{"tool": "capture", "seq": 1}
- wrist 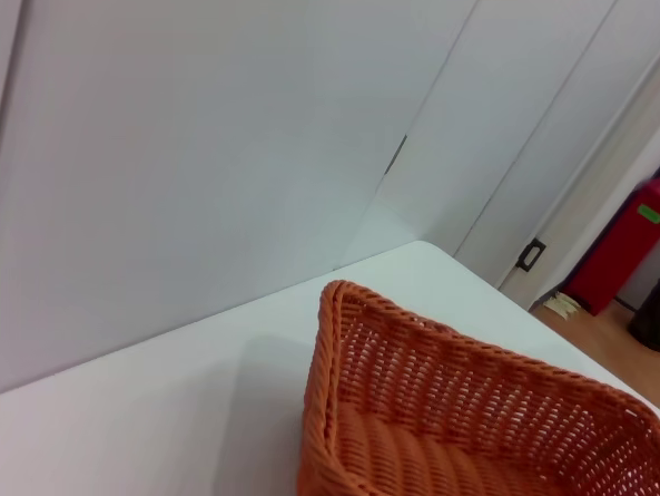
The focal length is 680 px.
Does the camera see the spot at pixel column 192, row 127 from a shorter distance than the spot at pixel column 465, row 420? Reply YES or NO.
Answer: YES
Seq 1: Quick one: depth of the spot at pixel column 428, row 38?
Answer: It's 21.9 inches away.
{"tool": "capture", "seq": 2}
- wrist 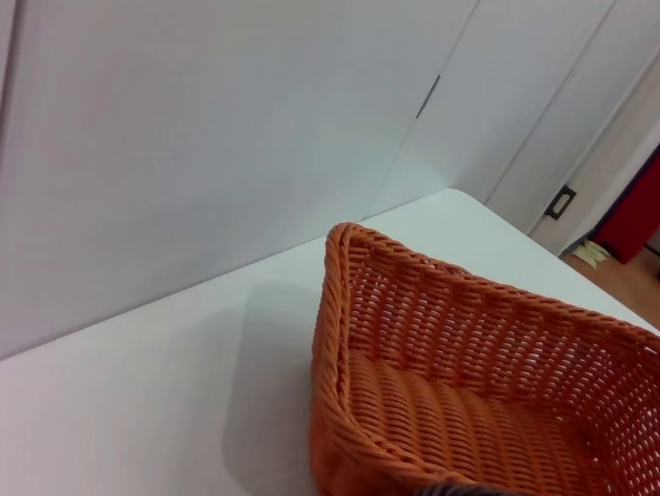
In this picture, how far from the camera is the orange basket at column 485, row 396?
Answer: Looks like 22.2 inches.
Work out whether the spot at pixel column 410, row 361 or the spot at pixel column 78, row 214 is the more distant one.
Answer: The spot at pixel column 410, row 361, it's more distant.
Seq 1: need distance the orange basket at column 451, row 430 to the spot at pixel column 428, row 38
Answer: 12.8 inches or so.
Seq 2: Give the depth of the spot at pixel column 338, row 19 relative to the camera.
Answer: 18.6 inches, roughly.
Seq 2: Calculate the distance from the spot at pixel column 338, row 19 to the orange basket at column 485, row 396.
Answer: 12.6 inches or so.
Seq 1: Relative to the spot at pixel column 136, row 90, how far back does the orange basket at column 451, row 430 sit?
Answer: That's about 8.2 inches.
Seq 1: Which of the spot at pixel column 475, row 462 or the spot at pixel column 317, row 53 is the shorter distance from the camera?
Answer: The spot at pixel column 317, row 53 is closest.
